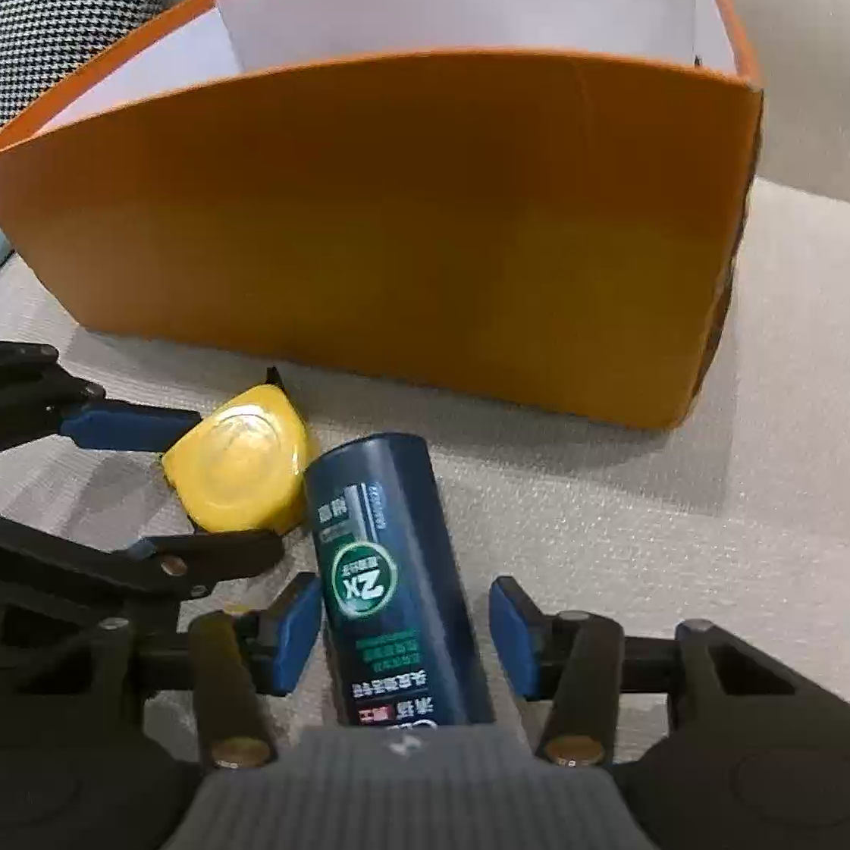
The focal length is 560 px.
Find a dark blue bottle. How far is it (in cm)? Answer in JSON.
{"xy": [408, 666], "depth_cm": 12.3}
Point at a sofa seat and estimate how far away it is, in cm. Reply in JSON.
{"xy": [817, 512], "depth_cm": 14.0}
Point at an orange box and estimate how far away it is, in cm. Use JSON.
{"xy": [475, 170], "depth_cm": 10.8}
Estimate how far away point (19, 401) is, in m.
0.147
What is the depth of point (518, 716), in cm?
13.3
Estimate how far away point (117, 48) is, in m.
0.208
